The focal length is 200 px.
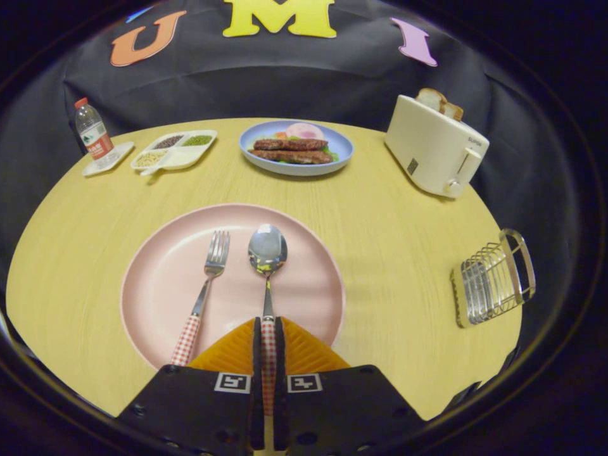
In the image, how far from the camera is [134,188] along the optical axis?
249 millimetres

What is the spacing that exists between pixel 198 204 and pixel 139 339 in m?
0.203

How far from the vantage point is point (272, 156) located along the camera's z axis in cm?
29.1

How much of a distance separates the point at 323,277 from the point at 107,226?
1.013 feet

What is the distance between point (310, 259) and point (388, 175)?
0.271 m

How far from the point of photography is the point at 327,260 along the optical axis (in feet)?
0.616

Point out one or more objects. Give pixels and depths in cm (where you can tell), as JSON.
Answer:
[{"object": "toaster", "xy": [432, 149], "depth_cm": 26.4}, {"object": "fork", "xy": [204, 291], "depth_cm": 16.0}, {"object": "bottle", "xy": [94, 134]}, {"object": "pink plate", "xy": [156, 285], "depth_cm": 15.4}, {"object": "wire holder", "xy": [492, 278]}, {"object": "divided tray", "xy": [174, 151], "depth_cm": 30.0}]

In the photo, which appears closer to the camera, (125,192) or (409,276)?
(409,276)

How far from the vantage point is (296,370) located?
7.0 cm

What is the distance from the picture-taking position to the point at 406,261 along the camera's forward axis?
0.737 feet

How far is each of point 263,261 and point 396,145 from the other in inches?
15.53

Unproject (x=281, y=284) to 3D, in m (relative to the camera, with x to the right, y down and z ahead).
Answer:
(-0.020, 0.060, 0.183)

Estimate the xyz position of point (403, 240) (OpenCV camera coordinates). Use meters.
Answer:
(0.134, 0.019, 0.249)

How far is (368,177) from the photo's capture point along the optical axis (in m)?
0.340

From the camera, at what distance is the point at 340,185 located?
1.015 feet

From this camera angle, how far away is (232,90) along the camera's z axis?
1.511ft

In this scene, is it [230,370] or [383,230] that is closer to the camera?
[230,370]

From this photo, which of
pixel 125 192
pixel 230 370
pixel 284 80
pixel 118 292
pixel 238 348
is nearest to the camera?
pixel 230 370
